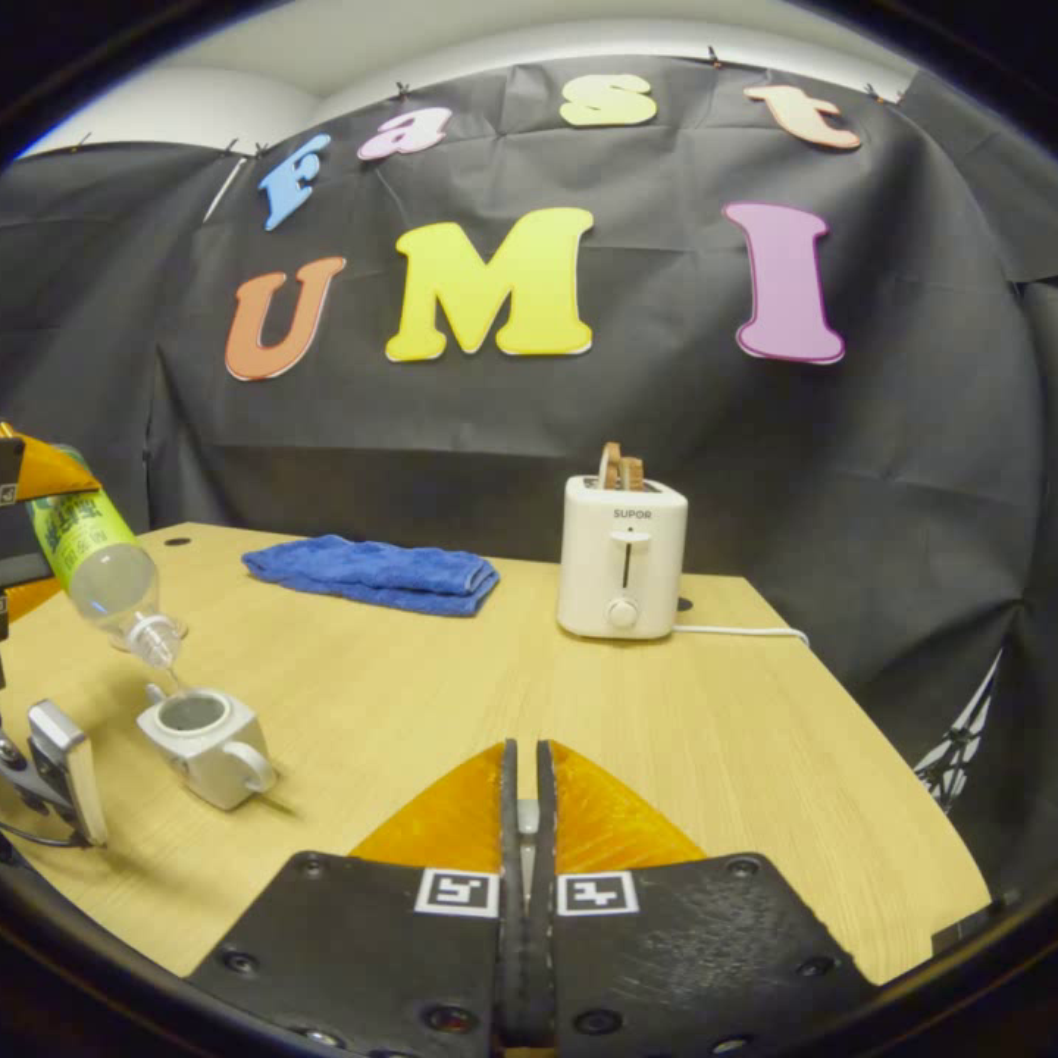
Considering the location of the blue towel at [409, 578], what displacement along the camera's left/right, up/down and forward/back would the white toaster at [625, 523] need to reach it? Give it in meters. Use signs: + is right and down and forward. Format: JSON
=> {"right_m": -0.247, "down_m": 0.072, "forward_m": 0.123}
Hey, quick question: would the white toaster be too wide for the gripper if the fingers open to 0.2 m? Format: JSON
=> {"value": false}
